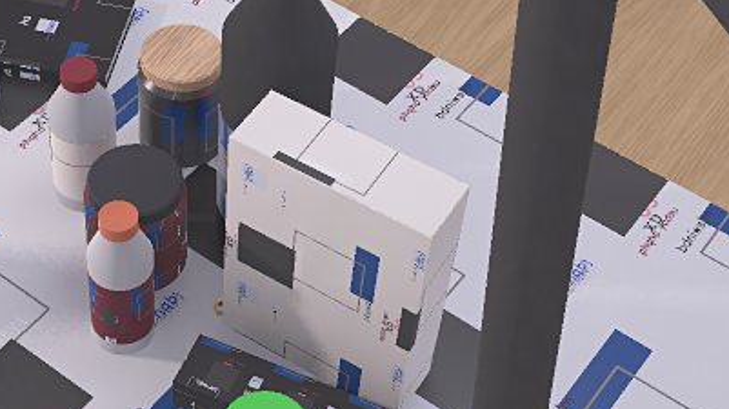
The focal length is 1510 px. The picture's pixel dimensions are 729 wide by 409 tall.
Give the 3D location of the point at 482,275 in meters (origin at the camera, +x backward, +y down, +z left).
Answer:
(-1.291, 0.059, -0.099)

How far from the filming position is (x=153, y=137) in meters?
1.31

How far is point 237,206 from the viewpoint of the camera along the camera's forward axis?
43.70 inches

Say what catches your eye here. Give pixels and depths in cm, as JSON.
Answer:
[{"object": "jar", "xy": [180, 93], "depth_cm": 126.2}, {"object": "book", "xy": [55, 26], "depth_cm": 141.6}]

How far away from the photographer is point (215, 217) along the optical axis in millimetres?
1304

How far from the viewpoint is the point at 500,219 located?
30.92 inches

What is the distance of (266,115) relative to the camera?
42.32 inches

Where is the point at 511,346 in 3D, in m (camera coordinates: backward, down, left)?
(-0.837, 0.077, -0.079)

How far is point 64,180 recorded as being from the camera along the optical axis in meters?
1.27

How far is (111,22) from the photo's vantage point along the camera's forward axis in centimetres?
142.6

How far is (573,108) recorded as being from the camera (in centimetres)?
71.7
